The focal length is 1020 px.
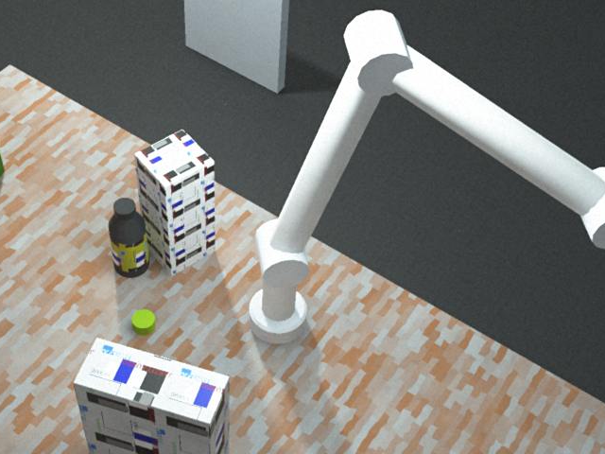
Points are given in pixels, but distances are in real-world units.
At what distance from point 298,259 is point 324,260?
0.235m

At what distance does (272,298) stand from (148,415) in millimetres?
286

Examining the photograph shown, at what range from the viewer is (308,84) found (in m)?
2.942

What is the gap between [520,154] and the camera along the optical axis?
106.8 cm

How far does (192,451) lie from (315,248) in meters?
0.447

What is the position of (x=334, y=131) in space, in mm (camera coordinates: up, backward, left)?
(105, -1130, -35)

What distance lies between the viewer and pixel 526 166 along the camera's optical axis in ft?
3.525

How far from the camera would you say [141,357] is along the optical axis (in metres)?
1.147

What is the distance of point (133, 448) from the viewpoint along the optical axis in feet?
3.952

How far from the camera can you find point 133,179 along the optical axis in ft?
5.209

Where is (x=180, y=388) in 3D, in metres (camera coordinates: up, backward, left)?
(-0.178, -1.124, 0.135)

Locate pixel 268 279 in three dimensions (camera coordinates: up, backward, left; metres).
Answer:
(-0.067, -1.297, 0.043)

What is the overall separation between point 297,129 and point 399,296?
4.626ft

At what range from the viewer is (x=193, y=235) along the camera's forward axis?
1443 millimetres

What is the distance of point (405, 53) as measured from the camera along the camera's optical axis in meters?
1.037

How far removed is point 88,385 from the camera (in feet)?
3.675

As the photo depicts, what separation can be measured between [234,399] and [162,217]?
0.265 meters

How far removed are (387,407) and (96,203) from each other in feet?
1.780
